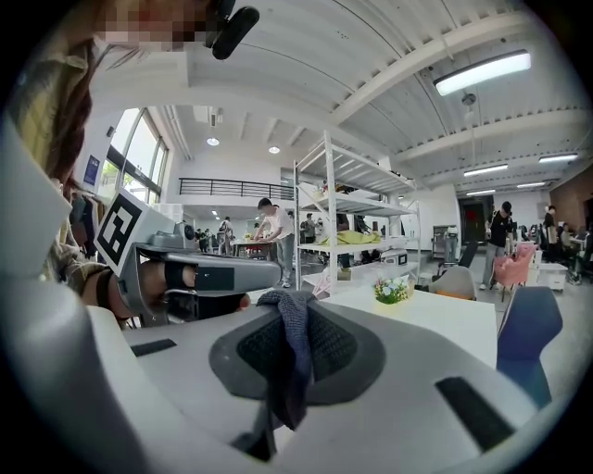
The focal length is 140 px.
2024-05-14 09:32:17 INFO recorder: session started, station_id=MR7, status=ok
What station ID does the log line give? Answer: MR7
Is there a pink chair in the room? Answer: Yes, on the right side.
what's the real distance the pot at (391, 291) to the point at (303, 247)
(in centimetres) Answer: Straight line: 98 cm.
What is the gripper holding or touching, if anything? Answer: It appears to be holding a dark blue-grey piece of cloth.
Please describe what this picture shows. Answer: A fisheye view from a gripper shows a bright, high-ceilinged indoor workspace with white metal shelves, tables, chairs and several people in the background.
